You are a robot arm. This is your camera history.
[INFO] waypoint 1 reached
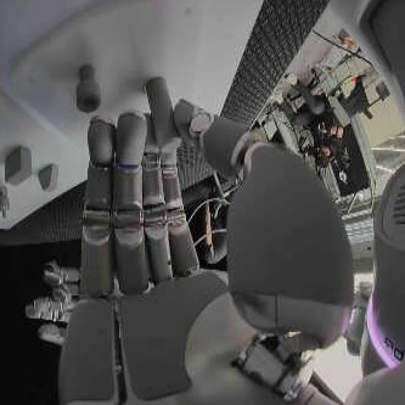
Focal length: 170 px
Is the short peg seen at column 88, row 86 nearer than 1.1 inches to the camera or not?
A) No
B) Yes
A) No
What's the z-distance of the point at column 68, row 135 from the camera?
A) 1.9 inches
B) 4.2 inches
B) 4.2 inches
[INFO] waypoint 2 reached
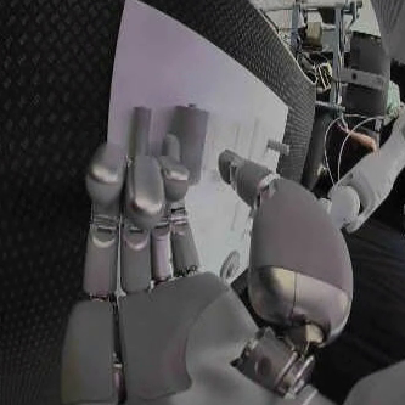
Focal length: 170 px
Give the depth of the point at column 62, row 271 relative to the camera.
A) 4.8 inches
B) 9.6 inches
A) 4.8 inches
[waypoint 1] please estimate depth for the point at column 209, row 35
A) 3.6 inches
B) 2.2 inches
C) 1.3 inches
A) 3.6 inches
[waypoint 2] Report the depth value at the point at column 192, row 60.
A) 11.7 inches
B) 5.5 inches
B) 5.5 inches
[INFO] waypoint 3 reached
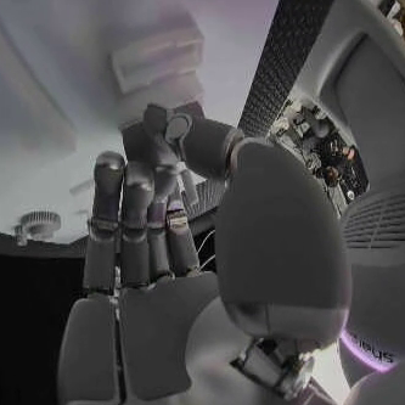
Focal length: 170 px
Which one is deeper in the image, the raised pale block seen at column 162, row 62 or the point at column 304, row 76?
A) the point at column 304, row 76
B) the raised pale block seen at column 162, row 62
A) the point at column 304, row 76
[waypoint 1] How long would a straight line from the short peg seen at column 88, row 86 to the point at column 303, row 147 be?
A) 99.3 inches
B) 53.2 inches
A) 99.3 inches
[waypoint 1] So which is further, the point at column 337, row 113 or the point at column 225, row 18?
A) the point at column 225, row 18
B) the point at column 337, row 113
B) the point at column 337, row 113
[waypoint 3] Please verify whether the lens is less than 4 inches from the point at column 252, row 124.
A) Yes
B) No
B) No
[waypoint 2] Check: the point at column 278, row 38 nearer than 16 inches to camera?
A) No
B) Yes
B) Yes
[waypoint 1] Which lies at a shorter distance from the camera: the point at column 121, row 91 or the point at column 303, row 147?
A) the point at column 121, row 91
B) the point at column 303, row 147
A) the point at column 121, row 91
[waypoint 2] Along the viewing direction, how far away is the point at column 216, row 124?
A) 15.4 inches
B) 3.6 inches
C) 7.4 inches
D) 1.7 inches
C) 7.4 inches
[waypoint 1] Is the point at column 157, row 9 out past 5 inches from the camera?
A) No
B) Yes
A) No
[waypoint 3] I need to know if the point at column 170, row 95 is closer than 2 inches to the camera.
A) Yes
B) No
B) No
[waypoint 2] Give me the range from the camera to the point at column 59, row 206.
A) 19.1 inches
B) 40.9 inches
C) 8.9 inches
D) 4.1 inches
D) 4.1 inches
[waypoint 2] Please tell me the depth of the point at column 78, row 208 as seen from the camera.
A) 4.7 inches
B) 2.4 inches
A) 4.7 inches
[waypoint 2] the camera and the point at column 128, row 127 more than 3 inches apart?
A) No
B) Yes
B) Yes
